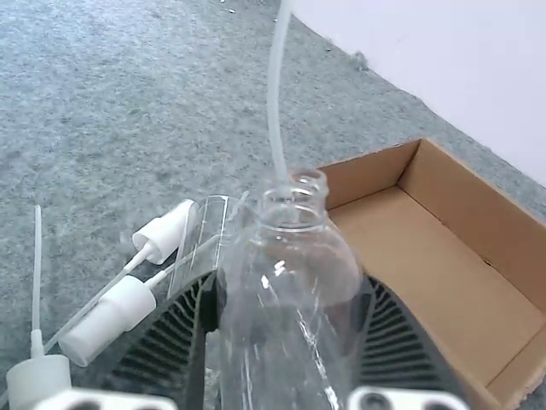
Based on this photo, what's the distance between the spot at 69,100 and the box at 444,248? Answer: ~0.322 m
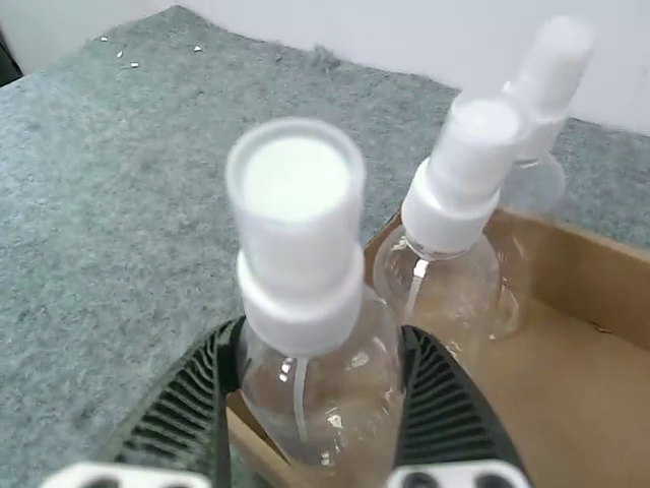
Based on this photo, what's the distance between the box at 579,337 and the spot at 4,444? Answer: ~0.288 m
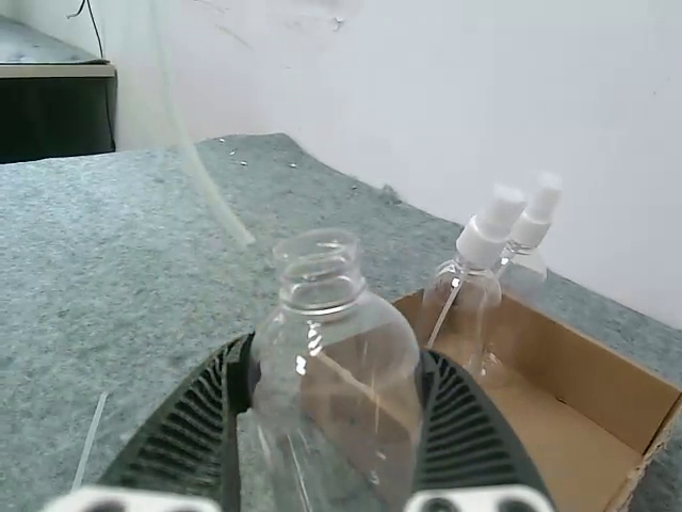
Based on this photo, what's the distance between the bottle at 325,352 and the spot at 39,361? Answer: ~0.268 m
